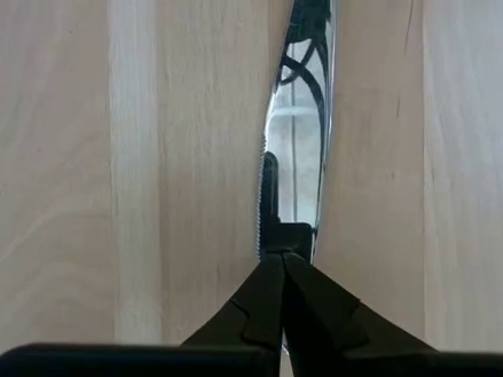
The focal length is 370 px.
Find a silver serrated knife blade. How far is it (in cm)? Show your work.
Location: (296, 144)
Endpoints: (264, 125), (330, 131)
Apparent span = √((330 − 264)² + (131 − 125)²) = 66 px
Actual span ≈ 1.8 cm
Distance = focal length × actual span / apparent span = 370 × 1.8 / 66 = 10.1 cm
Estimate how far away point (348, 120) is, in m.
0.099
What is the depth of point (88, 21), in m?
0.092
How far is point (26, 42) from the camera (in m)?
0.091
